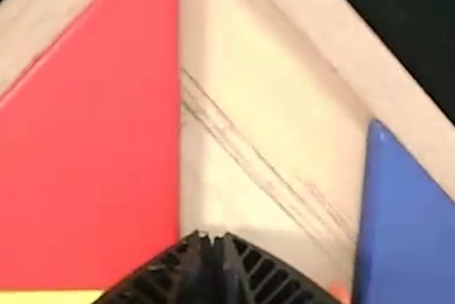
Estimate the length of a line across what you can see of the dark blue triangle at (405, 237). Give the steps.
True span ≈ 2.8 cm
Edges: (355, 284), (450, 197)
Span in the image = √((450 − 355)² + (284 − 197)²) = 129 px
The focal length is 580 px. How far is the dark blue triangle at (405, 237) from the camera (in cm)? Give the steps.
Depth = focal length × true span ÷ span in the image = 580 × 2.8 ÷ 129 = 12.6 cm
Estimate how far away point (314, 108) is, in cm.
12.0
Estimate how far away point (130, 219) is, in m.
0.122
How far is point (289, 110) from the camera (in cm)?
12.0
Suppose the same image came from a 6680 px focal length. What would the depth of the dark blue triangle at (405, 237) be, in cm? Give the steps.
Depth = focal length × true span ÷ span in the image = 6680 × 2.8 ÷ 129 = 145.0 cm
